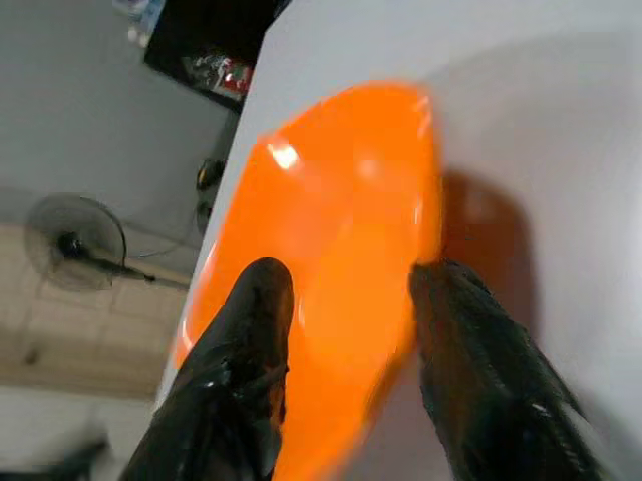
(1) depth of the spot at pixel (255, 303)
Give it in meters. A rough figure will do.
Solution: Maybe 0.08 m.
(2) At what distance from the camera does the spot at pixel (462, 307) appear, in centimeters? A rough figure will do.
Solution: Its depth is about 8 cm.
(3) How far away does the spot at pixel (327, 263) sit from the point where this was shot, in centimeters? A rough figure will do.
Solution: 25 cm or so.
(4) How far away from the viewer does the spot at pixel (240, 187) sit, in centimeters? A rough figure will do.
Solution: 27 cm or so.
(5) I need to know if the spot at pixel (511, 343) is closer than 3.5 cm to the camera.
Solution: no
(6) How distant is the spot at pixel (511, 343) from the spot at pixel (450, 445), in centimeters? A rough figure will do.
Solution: Somewhere around 2 cm.
